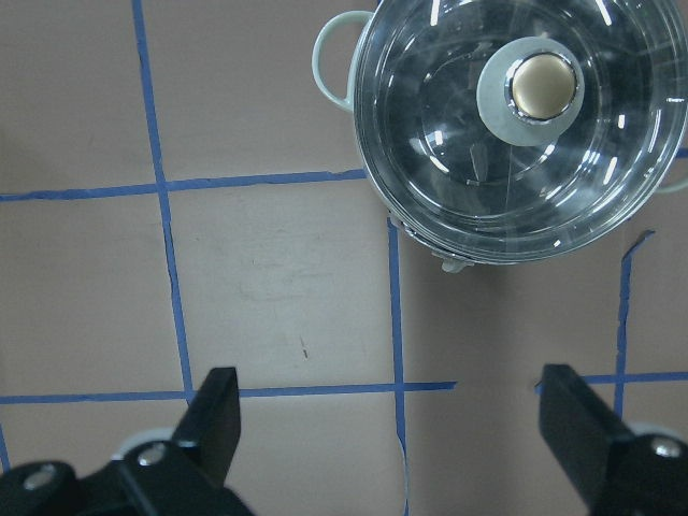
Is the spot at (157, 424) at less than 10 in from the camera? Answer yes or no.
no
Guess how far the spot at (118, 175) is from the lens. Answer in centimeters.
approximately 52.5 cm
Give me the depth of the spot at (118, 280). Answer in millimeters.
approximately 549 mm
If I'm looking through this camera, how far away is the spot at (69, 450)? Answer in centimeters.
approximately 59.7 cm
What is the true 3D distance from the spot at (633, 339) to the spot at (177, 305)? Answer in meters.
approximately 0.493 m
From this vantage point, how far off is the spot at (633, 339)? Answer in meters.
approximately 0.534 m
